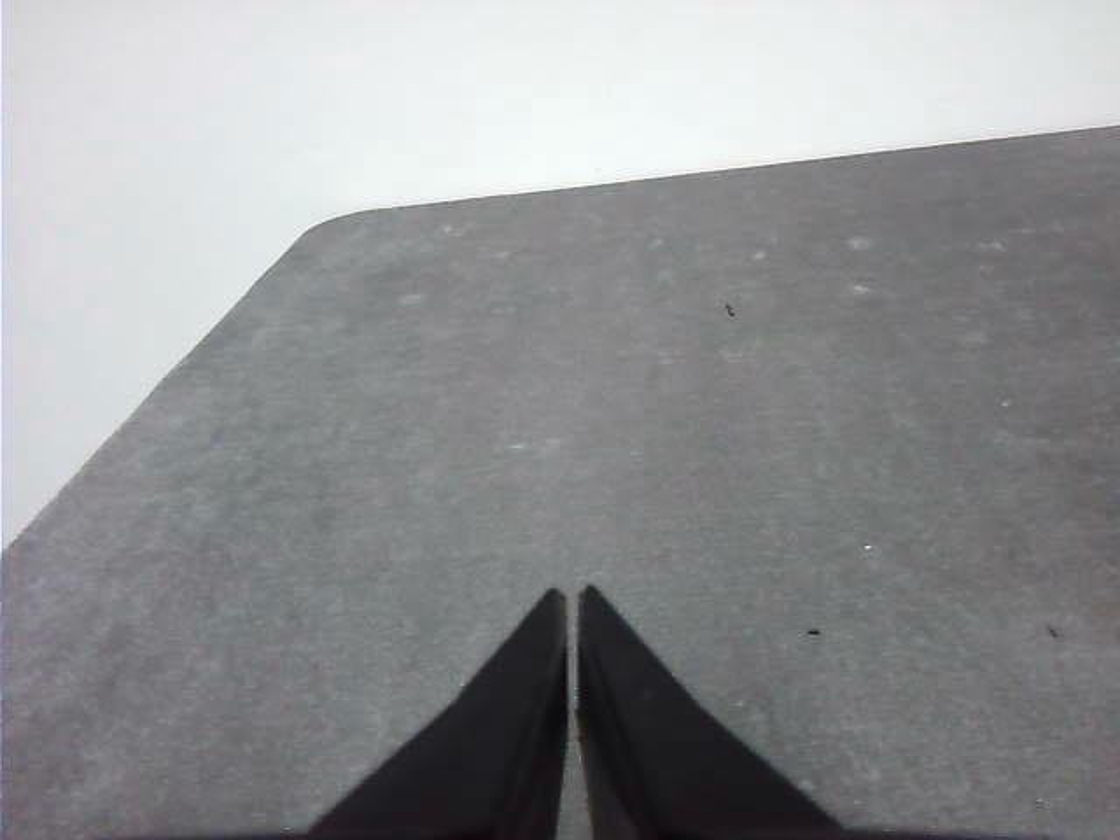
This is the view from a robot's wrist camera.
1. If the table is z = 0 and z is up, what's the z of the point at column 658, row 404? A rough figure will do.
Approx. 0 centimetres.
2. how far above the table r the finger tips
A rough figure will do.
Approx. 12 centimetres.
